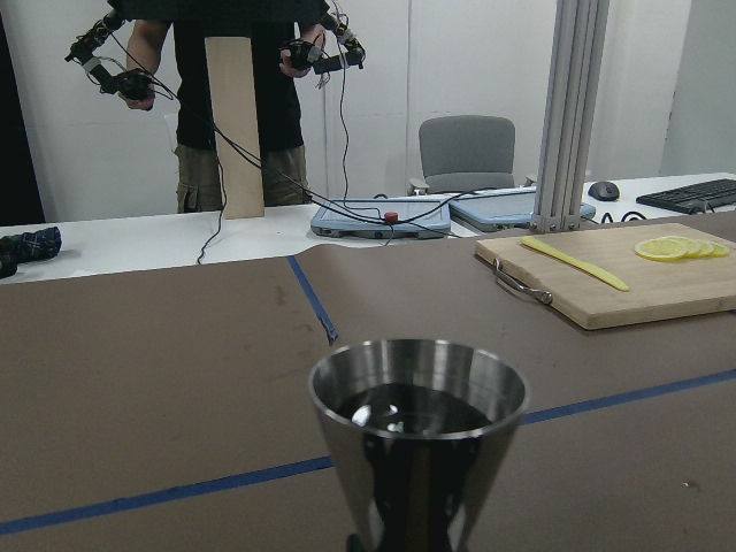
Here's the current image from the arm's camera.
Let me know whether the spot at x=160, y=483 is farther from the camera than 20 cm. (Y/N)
Y.

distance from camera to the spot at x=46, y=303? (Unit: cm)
56.7 cm.

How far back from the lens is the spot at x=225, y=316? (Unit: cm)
53.6 cm.

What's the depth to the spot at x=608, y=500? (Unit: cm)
30.8 cm.

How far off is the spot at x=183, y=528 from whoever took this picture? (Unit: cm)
29.0 cm.

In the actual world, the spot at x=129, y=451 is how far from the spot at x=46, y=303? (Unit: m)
0.299 m.

